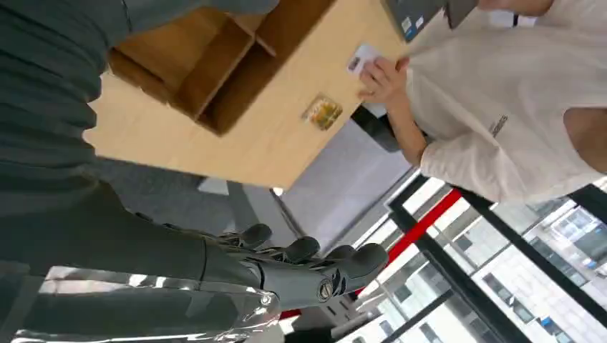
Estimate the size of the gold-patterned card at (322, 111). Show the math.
Actual size ≈ 6.0 cm
Opposite edges: (314, 125), (331, 99)
Apparent size = √((331 - 314)² + (125 - 99)²) = 31 px
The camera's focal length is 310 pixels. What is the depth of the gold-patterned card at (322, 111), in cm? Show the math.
Distance from the camera = focal length · actual size / apparent size = 310 · 6.0 / 31 = 60.0 cm
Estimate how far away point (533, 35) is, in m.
0.75
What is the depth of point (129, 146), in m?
0.42
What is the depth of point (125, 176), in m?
1.35
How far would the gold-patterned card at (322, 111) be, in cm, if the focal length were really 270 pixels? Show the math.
Distance from the camera = focal length · actual size / apparent size = 270 · 6.0 / 31 = 52.3 cm
